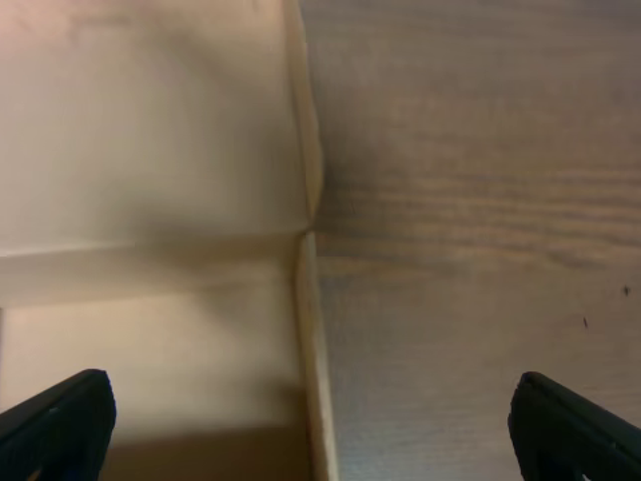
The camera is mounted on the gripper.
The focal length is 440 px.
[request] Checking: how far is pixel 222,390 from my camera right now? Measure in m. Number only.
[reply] 0.256
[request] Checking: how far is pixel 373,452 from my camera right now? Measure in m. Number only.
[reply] 0.253
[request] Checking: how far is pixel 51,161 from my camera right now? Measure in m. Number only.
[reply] 0.191
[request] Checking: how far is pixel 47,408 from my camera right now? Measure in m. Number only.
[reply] 0.072
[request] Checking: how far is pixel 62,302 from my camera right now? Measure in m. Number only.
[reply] 0.258
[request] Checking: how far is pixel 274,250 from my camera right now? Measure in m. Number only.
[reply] 0.215
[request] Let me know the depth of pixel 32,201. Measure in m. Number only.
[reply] 0.183
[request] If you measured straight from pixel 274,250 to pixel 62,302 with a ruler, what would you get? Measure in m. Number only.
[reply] 0.145
